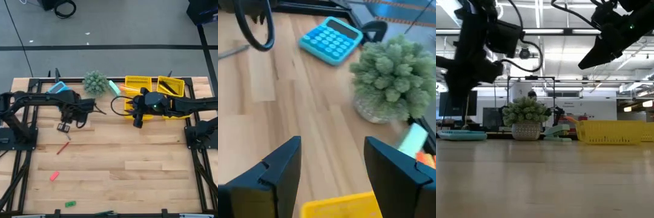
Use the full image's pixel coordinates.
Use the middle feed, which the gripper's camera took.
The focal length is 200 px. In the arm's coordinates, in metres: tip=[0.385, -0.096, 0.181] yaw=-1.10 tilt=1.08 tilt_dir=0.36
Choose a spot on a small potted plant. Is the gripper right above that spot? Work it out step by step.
Small potted plant: pixel (397, 79)
Going straight down, the gripper lands at: (301, 207)
Offset right in the picture ≈ 0.121 m
Offset up in the picture ≈ 0.166 m
Picture right, in the arm's axes = (cos(yaw), sin(yaw)) = (cos(-1.10), sin(-1.10)) = (0.454, -0.891)
Picture up, in the arm's axes = (-sin(yaw), cos(yaw)) = (0.891, 0.454)
Move = offset right × picture right + offset up × picture up = 0.121 × (0.454, -0.891) + 0.166 × (0.891, 0.454) = (0.203, -0.032) m
New position = tip + move = (0.385, -0.096) + (0.203, -0.032) = (0.588, -0.128) m
Distance to move = √(0.203² + (-0.032)²) = 0.206 m
Lined up (within 0.02 m)? 0.206 ≥ 0.02, so no
